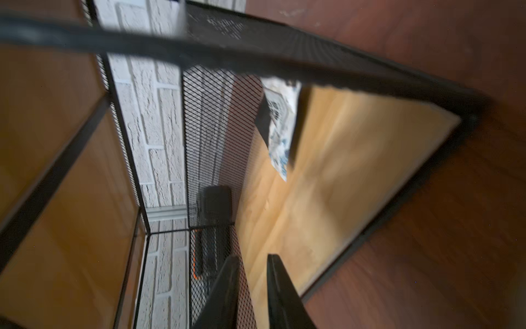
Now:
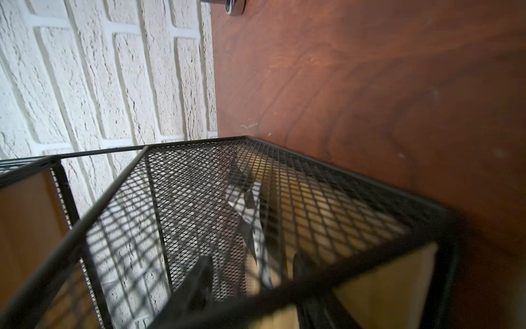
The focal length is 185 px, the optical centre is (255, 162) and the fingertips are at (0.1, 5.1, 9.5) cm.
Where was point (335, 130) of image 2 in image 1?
[404, 21]
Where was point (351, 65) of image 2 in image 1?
out of view
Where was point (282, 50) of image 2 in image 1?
out of view
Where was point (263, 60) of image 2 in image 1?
out of view
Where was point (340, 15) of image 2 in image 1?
out of view
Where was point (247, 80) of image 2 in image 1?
out of view
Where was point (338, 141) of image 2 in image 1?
[403, 34]
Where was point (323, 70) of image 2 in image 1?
out of view
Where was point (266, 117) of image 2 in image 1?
[319, 2]
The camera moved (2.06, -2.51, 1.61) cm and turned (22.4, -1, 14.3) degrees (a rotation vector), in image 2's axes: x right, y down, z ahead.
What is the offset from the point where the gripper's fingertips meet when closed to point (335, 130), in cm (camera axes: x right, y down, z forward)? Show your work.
Match in image 1: (404, 21)
Lens distortion: small, but non-square pixels can throw off triangulation
Estimated depth ≈ 8.8 cm
Right of the camera = (x - centre x) × depth / focal length = (335 - 255) × 8.8 / 185 = 3.8 cm
Down from the camera = (y - centre y) × depth / focal length = (130 - 162) × 8.8 / 185 = -1.5 cm
From the fingertips = (right, down, depth) - fingertips = (3.8, -1.5, 8.8) - (0.1, 5.1, 9.5) = (3.7, -6.6, -0.7) cm
Between the fingers? no
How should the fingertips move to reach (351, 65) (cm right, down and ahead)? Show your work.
Match in image 1: out of view, so can't triangulate
Estimated depth ≈ 7.6 cm
Right of the camera ≈ 3.9 cm
Down from the camera ≈ -3.7 cm
From the fingertips = (right, down, depth) - fingertips = (3.9, -3.7, 7.6) - (0.1, 5.1, 9.5) = (3.8, -8.8, -1.9) cm
Between the fingers? no
